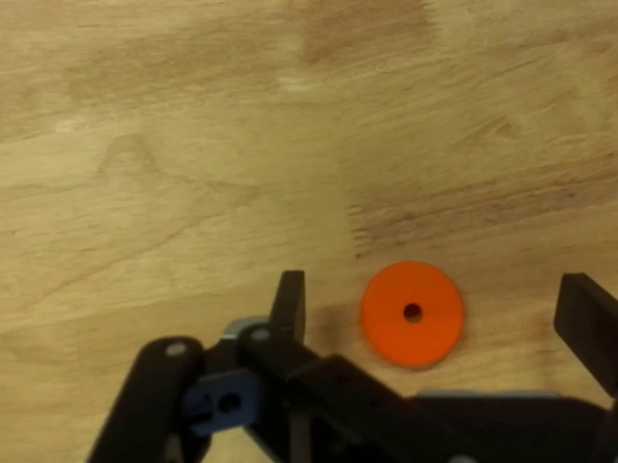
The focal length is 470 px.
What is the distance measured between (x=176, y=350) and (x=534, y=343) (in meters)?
0.129

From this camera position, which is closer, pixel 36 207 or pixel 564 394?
pixel 564 394

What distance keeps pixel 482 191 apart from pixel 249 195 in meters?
0.092

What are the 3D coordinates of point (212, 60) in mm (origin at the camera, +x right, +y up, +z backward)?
(-40, 72, -203)

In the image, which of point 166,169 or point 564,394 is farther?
point 166,169

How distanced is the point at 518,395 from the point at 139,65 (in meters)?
0.190

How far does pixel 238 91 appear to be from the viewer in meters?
0.199

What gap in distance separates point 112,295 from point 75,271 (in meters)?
0.018

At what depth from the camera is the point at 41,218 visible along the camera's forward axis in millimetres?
194

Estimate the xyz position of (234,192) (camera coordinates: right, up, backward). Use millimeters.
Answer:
(-29, 15, -190)

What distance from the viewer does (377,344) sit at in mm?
169

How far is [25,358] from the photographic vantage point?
7.18 inches

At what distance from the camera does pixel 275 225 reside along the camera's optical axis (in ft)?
0.609

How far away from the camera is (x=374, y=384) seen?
89mm

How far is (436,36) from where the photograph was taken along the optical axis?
0.198m

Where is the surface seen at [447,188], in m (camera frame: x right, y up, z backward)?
(0.055, 0.017, -0.184)

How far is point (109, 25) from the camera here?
0.211 m

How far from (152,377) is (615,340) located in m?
0.116

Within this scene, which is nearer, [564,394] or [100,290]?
[564,394]

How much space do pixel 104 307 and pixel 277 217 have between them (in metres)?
0.073

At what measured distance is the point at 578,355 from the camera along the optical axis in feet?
0.461
